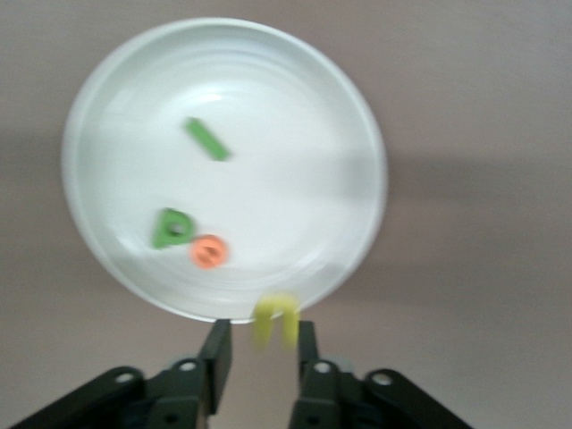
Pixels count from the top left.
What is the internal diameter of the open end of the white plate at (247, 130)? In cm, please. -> 18.9
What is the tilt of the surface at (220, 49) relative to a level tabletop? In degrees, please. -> 34
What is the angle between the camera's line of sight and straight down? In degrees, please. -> 20
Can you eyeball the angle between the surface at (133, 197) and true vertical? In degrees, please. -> 78
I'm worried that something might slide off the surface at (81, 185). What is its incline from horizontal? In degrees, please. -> 44
